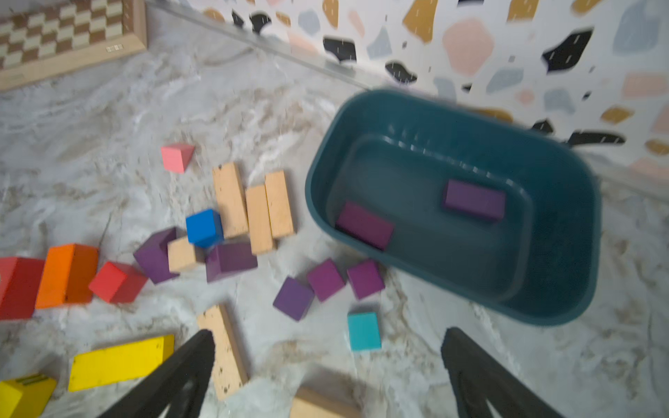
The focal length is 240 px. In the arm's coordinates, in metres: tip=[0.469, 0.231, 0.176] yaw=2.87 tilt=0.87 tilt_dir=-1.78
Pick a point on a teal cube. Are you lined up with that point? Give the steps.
Teal cube: pixel (363, 323)
Going straight down, the gripper lands at: (341, 325)
Gap right in the image ≈ 0.022 m
Gap up in the image ≈ 0.003 m
Image right, in the arm's axes = (cos(yaw), sin(yaw)) = (cos(2.87), sin(2.87)) = (-0.963, 0.268)
Image up, in the arm's axes = (-sin(yaw), cos(yaw)) = (-0.268, -0.963)
Move = gap right * image right + gap up * image up = 0.022 * (-0.963, 0.268) + 0.003 * (-0.268, -0.963) = (-0.022, 0.003) m
New position = tip + move = (0.469, 0.231) + (-0.022, 0.003) = (0.447, 0.234) m
Distance to move = sqrt((-0.022)^2 + 0.003^2) = 0.022 m
Lined up (within 0.02 m)? 0.022 >= 0.02, so no
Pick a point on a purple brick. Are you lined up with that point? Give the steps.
Purple brick: pixel (324, 277)
Going straight down, the gripper lands at: (341, 325)
Gap right in the image ≈ -0.015 m
Gap up in the image ≈ 0.040 m
Image right, in the arm's axes = (cos(yaw), sin(yaw)) = (cos(2.87), sin(2.87)) = (-0.963, 0.268)
Image up, in the arm's axes = (-sin(yaw), cos(yaw)) = (-0.268, -0.963)
Move = gap right * image right + gap up * image up = -0.015 * (-0.963, 0.268) + 0.040 * (-0.268, -0.963) = (0.004, -0.043) m
New position = tip + move = (0.469, 0.231) + (0.004, -0.043) = (0.473, 0.188) m
Distance to move = sqrt(0.004^2 + (-0.043)^2) = 0.043 m
Lined up (within 0.02 m)? 0.043 >= 0.02, so no
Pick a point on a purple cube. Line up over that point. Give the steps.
Purple cube: pixel (359, 222)
Going straight down, the gripper lands at: (341, 325)
Gap right in the image ≈ 0.020 m
Gap up in the image ≈ 0.095 m
Image right, in the arm's axes = (cos(yaw), sin(yaw)) = (cos(2.87), sin(2.87)) = (-0.963, 0.268)
Image up, in the arm's axes = (-sin(yaw), cos(yaw)) = (-0.268, -0.963)
Move = gap right * image right + gap up * image up = 0.020 * (-0.963, 0.268) + 0.095 * (-0.268, -0.963) = (-0.045, -0.086) m
New position = tip + move = (0.469, 0.231) + (-0.045, -0.086) = (0.424, 0.145) m
Distance to move = sqrt((-0.045)^2 + (-0.086)^2) = 0.097 m
Lined up before the move (within 0.02 m)? 0.097 >= 0.02, so no
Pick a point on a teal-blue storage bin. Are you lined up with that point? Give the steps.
Teal-blue storage bin: pixel (402, 142)
Going straight down, the gripper lands at: (341, 325)
Gap right in the image ≈ 0.079 m
Gap up in the image ≈ 0.195 m
Image right, in the arm's axes = (cos(yaw), sin(yaw)) = (cos(2.87), sin(2.87)) = (-0.963, 0.268)
Image up, in the arm's axes = (-sin(yaw), cos(yaw)) = (-0.268, -0.963)
Move = gap right * image right + gap up * image up = 0.079 * (-0.963, 0.268) + 0.195 * (-0.268, -0.963) = (-0.128, -0.167) m
New position = tip + move = (0.469, 0.231) + (-0.128, -0.167) = (0.341, 0.064) m
Distance to move = sqrt((-0.128)^2 + (-0.167)^2) = 0.210 m
Lined up (within 0.02 m)? 0.210 >= 0.02, so no
